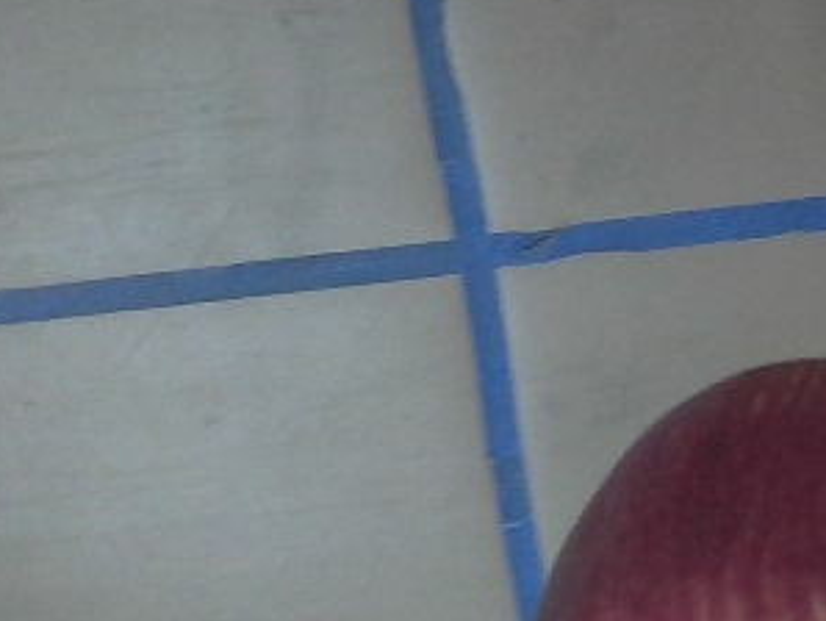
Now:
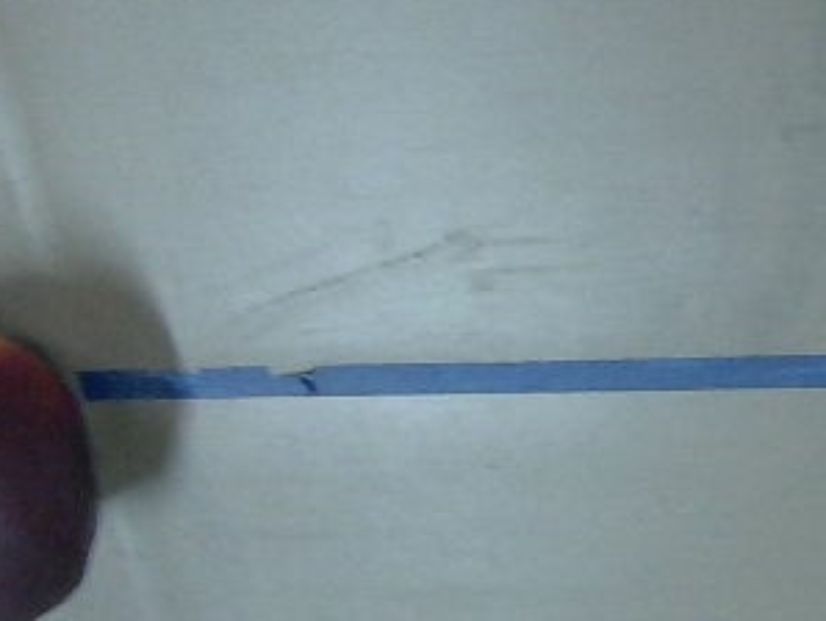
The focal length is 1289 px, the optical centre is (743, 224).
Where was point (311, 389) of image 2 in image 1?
out of view
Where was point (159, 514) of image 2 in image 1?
out of view
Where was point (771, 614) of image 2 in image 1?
[345, 533]
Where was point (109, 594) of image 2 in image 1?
out of view
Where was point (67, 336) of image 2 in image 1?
out of view
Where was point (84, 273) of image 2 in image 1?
out of view
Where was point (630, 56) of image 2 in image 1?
out of view
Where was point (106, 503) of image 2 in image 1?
out of view
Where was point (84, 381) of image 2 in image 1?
out of view
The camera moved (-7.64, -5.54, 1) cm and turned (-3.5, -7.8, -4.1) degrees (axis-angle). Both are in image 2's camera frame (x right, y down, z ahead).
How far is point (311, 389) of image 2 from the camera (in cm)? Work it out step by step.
Match in image 1: out of view, so can't triangulate
Depth by eye ≈ 36.7 cm
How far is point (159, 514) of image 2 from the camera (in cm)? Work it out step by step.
Match in image 1: out of view, so can't triangulate
Depth by eye ≈ 39.1 cm
